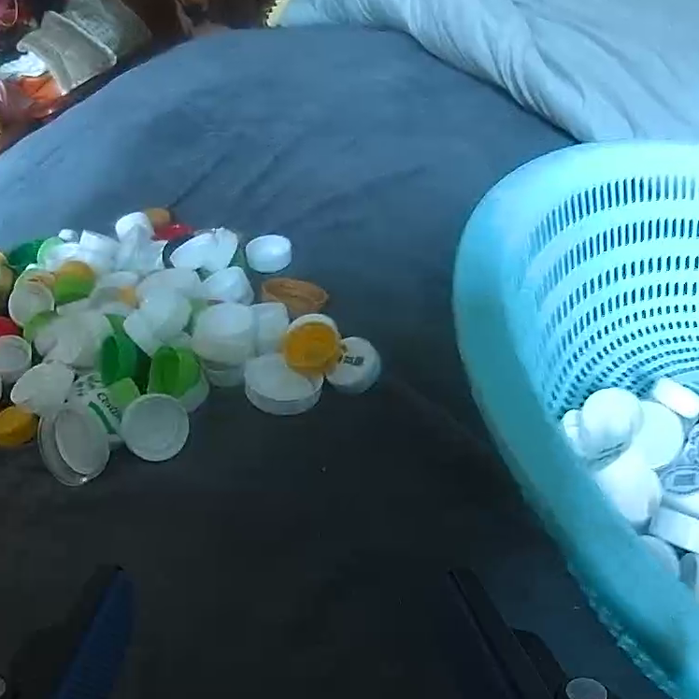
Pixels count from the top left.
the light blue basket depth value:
264 millimetres
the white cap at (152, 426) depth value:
279 millimetres
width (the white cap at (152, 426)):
35 millimetres
